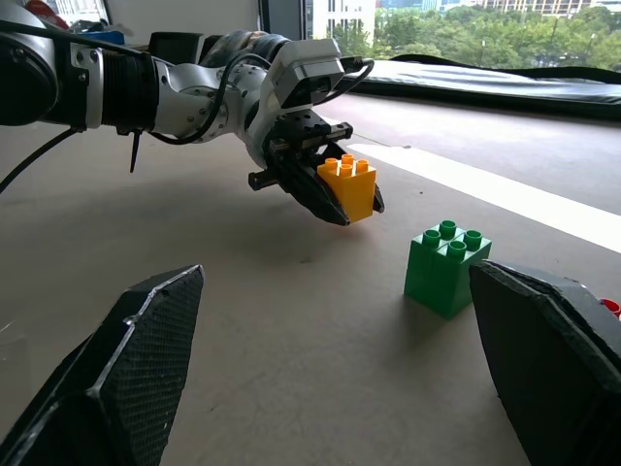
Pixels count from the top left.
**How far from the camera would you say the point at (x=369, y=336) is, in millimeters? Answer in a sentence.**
The range from the camera to the point at (x=369, y=336) is 201 millimeters.

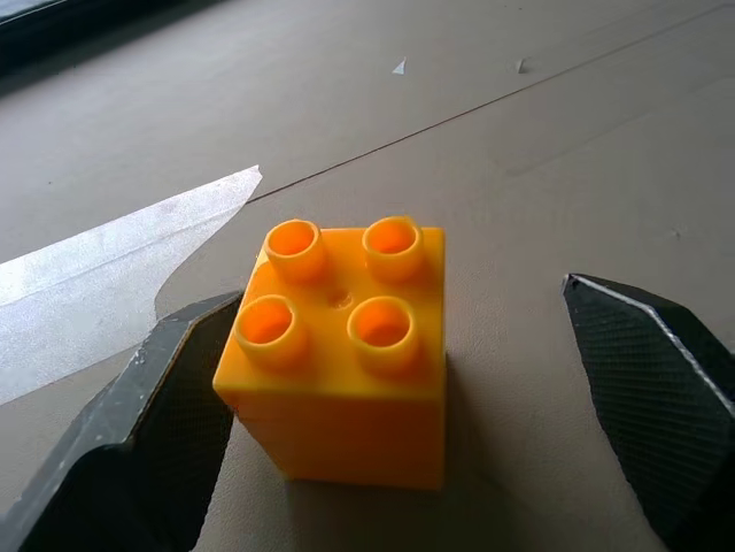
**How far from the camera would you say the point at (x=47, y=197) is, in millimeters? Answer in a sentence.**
The range from the camera to the point at (x=47, y=197) is 171 millimeters.

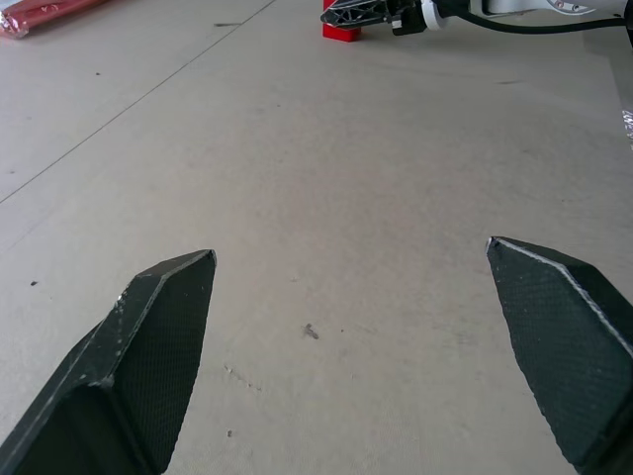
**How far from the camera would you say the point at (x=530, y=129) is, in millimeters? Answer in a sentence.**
The range from the camera to the point at (x=530, y=129) is 286 millimeters.

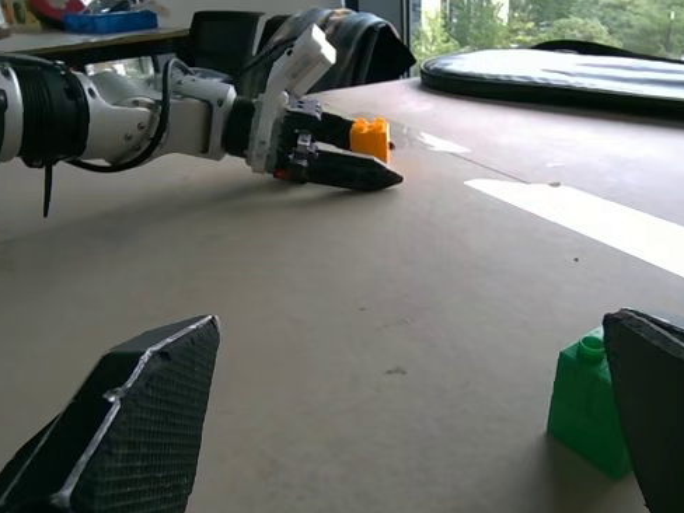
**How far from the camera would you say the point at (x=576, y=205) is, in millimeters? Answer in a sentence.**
The range from the camera to the point at (x=576, y=205) is 396 millimeters.

